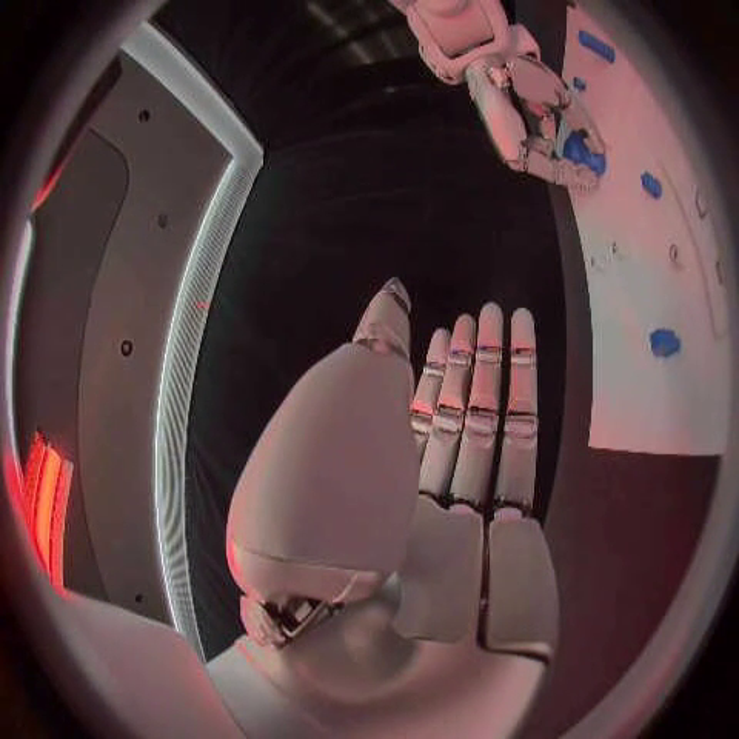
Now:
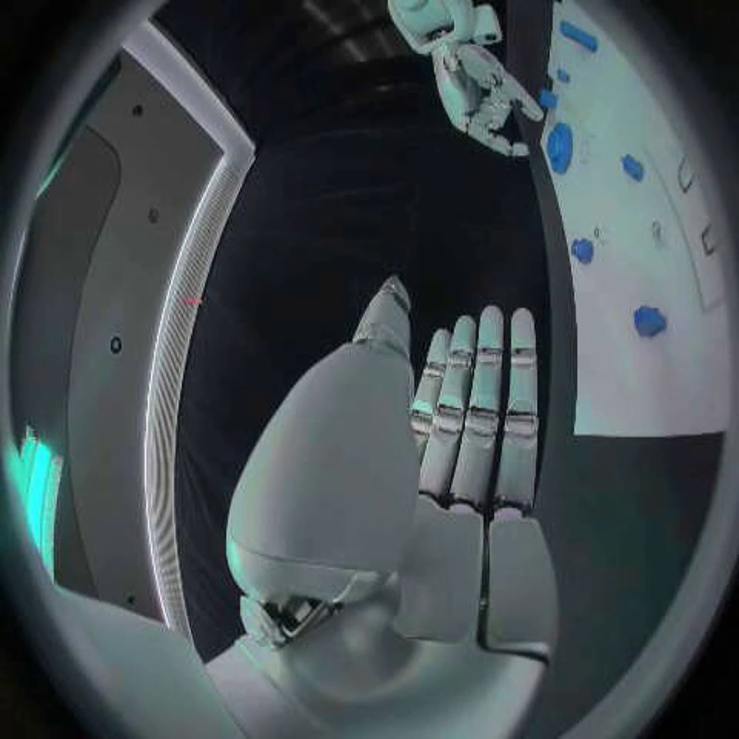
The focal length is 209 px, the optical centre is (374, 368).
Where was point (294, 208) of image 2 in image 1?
[304, 211]
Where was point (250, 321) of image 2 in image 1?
[260, 324]
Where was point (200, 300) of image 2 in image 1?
[211, 303]
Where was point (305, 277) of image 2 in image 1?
[316, 281]
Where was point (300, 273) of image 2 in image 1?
[311, 277]
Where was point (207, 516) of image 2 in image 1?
[216, 517]
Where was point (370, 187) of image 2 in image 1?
[380, 190]
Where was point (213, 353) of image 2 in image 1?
[223, 355]
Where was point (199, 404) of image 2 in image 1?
[209, 406]
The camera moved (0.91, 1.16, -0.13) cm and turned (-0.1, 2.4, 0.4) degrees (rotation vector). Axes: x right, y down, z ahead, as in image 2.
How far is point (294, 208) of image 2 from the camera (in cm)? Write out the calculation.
Same point in image 1: (304, 211)
Lens distortion: too large to triangulate
Depth by eye ≈ 82.3 cm
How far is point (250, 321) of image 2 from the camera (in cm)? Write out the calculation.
Same point in image 1: (260, 324)
Lens distortion: too large to triangulate
Depth by eye ≈ 73.7 cm
